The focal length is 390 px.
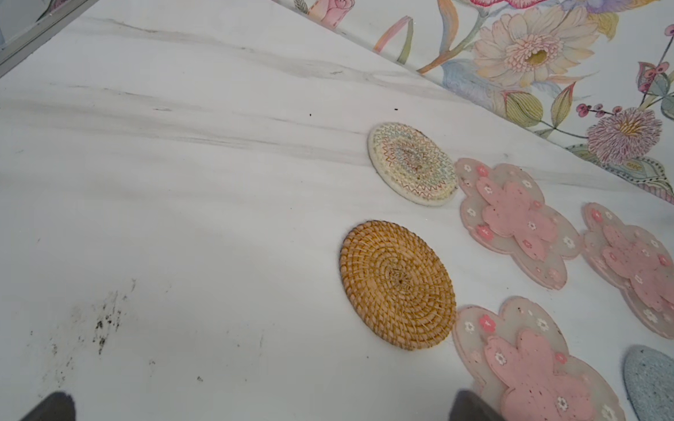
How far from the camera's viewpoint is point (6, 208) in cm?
22.5

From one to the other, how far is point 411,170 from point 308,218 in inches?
5.58

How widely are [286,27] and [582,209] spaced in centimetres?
42.3

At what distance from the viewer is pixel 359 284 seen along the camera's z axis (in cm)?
32.3

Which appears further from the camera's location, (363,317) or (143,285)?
(363,317)

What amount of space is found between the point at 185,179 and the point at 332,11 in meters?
0.37

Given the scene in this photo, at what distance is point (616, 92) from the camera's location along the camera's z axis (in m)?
0.60

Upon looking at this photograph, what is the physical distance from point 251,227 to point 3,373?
18.1cm

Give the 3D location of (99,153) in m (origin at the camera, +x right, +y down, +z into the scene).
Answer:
(-0.189, -0.042, 0.278)

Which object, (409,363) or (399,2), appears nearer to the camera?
(409,363)

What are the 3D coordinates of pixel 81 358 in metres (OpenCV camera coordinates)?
(-0.151, 0.082, 0.208)

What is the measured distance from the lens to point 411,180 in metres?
0.42

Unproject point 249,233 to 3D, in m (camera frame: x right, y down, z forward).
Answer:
(-0.072, 0.017, 0.305)

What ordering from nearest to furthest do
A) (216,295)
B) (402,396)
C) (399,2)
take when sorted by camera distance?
(216,295) → (402,396) → (399,2)

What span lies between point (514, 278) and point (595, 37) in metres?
0.34

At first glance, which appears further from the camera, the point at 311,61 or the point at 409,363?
the point at 311,61

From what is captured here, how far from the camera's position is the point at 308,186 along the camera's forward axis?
1.180ft

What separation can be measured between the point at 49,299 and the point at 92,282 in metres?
0.03

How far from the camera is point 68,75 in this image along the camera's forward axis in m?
0.30

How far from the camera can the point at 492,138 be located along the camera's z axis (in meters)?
0.55

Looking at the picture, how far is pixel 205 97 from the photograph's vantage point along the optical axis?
0.36 m

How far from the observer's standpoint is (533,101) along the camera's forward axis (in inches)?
24.50

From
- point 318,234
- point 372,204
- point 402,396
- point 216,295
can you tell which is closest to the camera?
point 216,295
